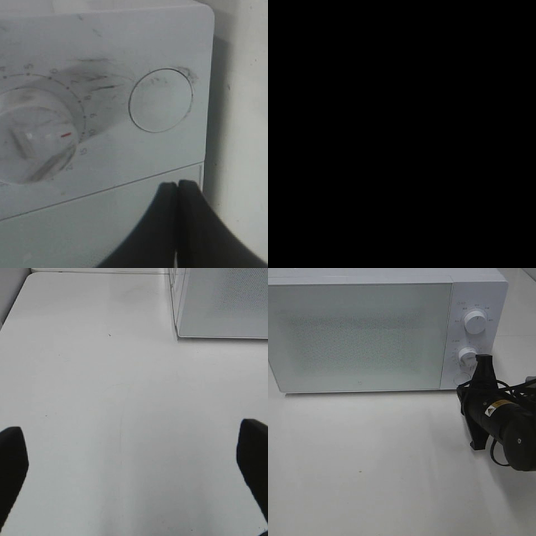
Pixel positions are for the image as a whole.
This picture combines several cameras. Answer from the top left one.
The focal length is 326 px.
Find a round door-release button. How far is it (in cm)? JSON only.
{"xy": [161, 100], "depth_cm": 16.6}
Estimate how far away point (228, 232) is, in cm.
8.3
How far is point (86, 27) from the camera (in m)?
0.136
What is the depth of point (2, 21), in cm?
12.2
